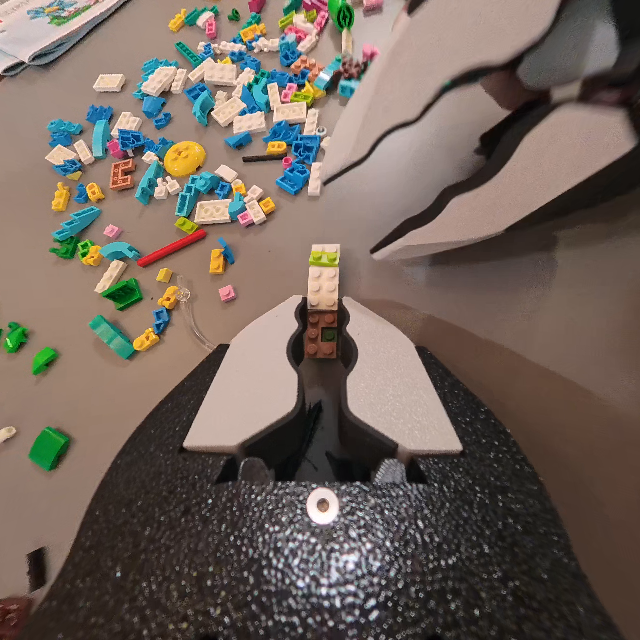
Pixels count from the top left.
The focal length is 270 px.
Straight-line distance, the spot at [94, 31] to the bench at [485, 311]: 44.5 centimeters.
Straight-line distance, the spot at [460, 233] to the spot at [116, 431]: 19.7 centimeters.
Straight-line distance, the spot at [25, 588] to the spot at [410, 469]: 19.5 centimeters.
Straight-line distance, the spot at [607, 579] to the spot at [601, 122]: 16.7 centimeters.
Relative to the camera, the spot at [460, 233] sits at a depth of 11.2 centimeters.
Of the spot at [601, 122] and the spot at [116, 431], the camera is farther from the spot at [116, 431].
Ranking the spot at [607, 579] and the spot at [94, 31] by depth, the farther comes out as the spot at [94, 31].
